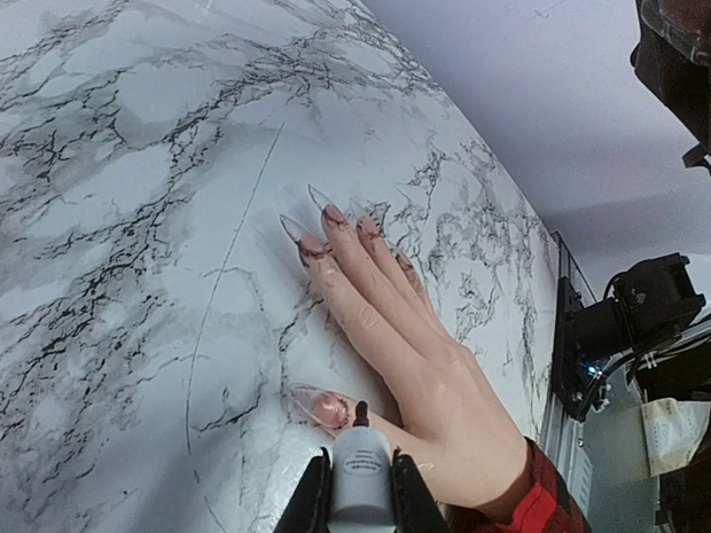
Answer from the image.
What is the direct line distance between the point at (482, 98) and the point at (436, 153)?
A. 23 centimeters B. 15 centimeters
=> A. 23 centimeters
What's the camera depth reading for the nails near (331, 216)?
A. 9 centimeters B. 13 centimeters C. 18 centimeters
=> C. 18 centimeters
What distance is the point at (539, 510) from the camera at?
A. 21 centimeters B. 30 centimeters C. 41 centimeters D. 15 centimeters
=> D. 15 centimeters
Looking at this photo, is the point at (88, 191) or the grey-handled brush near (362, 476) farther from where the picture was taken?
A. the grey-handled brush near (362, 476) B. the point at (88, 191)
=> B. the point at (88, 191)
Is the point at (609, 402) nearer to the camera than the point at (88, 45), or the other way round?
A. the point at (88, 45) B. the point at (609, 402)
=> A. the point at (88, 45)
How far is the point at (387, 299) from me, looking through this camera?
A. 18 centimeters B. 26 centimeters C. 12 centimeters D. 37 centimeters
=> A. 18 centimeters
